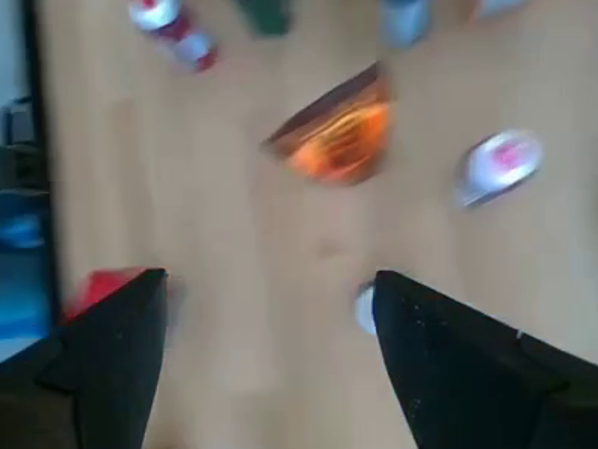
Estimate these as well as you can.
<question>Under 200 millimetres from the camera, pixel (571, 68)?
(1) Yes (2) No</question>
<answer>(2) No</answer>
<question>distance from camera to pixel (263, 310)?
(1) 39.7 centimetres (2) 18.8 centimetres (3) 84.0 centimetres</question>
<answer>(1) 39.7 centimetres</answer>
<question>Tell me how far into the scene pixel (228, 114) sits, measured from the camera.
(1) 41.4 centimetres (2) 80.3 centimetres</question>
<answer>(1) 41.4 centimetres</answer>
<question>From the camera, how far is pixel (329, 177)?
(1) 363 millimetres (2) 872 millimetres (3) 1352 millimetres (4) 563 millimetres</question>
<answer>(1) 363 millimetres</answer>
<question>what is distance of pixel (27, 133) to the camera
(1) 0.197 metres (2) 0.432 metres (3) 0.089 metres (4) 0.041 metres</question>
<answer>(2) 0.432 metres</answer>
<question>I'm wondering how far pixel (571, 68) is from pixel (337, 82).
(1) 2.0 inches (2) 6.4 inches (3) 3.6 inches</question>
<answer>(2) 6.4 inches</answer>
